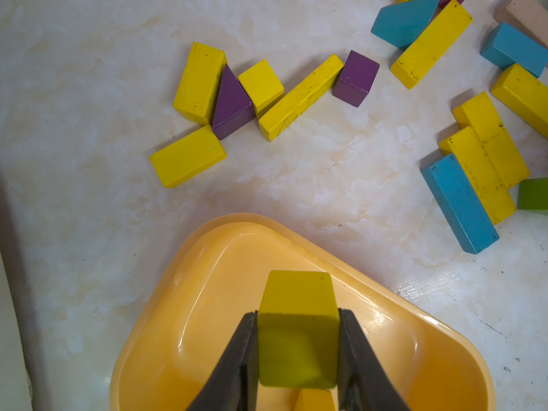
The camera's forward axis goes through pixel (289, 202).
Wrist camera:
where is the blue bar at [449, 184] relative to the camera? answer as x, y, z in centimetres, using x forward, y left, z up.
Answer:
22.1, -15.0, 1.1
